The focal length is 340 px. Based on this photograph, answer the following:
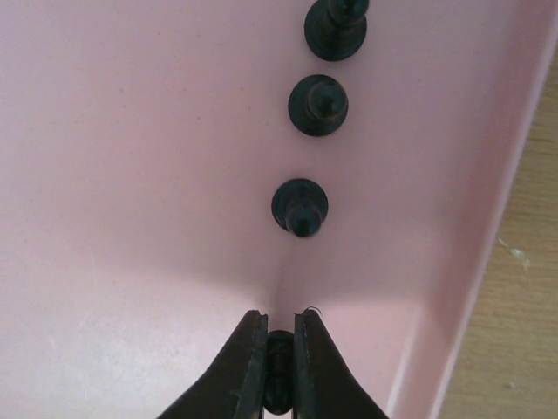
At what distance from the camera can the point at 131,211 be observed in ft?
0.327

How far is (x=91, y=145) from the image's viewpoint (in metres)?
0.096

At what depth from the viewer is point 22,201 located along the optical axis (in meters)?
0.099

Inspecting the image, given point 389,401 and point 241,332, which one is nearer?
point 241,332

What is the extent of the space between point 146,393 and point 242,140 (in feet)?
0.290

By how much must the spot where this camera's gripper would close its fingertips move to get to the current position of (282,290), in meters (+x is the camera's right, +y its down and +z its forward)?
(0.000, -0.009, 0.010)

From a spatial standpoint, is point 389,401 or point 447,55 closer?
point 447,55

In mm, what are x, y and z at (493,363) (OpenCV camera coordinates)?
(72, 52, 114)

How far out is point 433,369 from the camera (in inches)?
4.25

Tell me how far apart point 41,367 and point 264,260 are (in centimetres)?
8.2

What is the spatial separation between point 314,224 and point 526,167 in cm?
7.1

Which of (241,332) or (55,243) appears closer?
(241,332)

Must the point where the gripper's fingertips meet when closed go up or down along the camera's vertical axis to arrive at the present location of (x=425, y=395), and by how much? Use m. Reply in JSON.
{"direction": "down", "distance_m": 0.027}

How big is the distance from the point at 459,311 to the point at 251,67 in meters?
0.095

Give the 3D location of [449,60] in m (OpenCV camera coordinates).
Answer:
(0.046, -0.040, 0.091)

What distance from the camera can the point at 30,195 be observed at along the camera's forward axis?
98mm

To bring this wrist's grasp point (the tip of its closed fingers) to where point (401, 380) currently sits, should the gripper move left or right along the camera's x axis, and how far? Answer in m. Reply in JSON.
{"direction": "right", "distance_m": 0.039}

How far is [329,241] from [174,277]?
0.048 m

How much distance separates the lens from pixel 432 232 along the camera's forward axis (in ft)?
0.333

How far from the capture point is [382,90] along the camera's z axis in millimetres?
93

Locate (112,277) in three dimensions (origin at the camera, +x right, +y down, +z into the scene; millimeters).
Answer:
(-51, 21, 104)

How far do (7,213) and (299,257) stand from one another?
0.286 ft

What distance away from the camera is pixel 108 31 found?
89 mm

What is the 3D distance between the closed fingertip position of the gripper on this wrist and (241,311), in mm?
17

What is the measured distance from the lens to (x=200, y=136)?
0.095m
